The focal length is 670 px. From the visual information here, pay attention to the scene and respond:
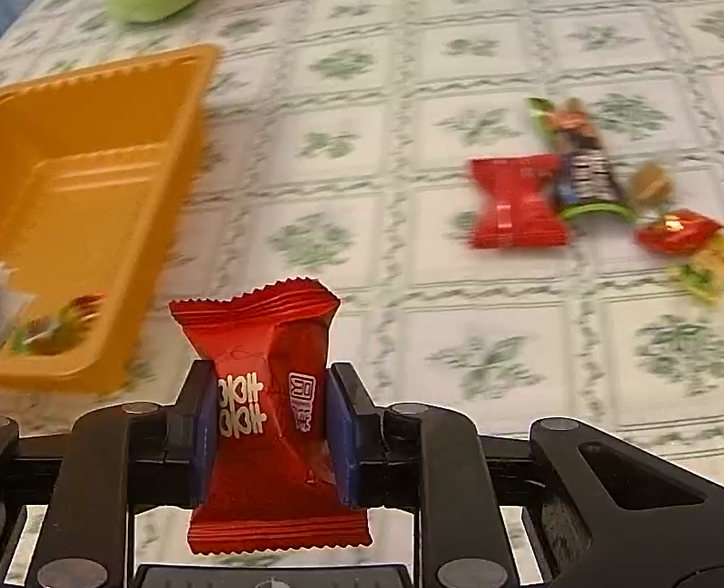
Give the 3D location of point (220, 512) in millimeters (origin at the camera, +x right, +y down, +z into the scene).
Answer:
(-27, 44, 131)

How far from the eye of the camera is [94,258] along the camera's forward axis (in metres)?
0.432

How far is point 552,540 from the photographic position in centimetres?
8.0

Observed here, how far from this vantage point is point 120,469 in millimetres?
77

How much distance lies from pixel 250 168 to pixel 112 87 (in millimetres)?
130

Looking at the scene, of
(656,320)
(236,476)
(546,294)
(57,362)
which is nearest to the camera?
(236,476)

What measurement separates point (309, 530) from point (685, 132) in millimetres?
367

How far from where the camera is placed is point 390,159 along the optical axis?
0.431 m

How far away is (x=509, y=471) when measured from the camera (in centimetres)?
9.1

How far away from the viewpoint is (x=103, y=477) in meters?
0.076

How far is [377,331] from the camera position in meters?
0.352

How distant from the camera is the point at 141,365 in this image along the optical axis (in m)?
0.369

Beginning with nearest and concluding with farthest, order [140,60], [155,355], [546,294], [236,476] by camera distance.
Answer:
[236,476], [546,294], [155,355], [140,60]

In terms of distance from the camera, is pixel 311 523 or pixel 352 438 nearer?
pixel 352 438

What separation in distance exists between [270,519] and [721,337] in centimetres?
26.0

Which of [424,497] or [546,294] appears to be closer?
[424,497]

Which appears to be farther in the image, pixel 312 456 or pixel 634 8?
pixel 634 8

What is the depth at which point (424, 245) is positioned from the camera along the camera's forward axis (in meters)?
0.381

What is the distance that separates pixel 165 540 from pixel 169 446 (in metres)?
0.231

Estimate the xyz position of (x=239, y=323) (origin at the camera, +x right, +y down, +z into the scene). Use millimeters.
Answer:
(-25, 6, 140)

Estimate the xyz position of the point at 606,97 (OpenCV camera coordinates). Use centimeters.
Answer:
(16.7, -12.6, 42.4)

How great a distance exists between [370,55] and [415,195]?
0.528ft

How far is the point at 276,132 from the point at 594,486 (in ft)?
1.407
